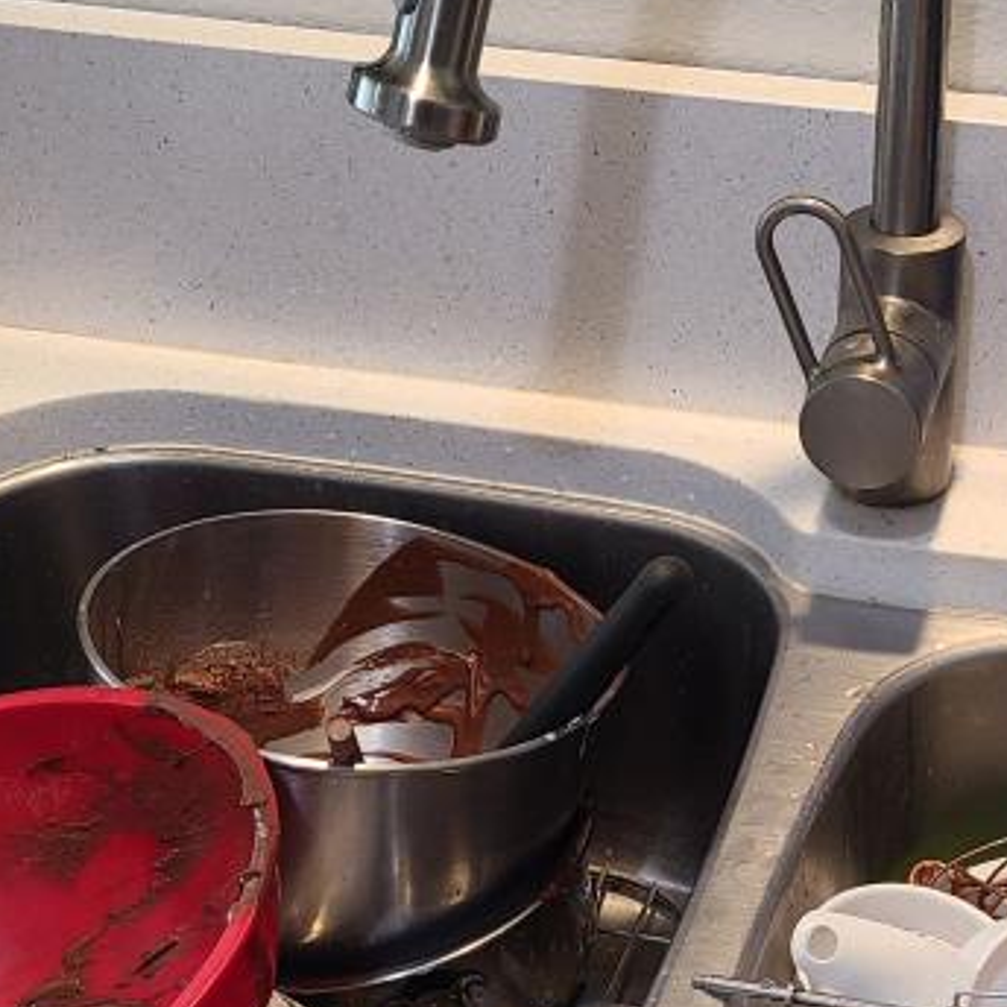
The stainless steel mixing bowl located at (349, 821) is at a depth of 96.3 cm.
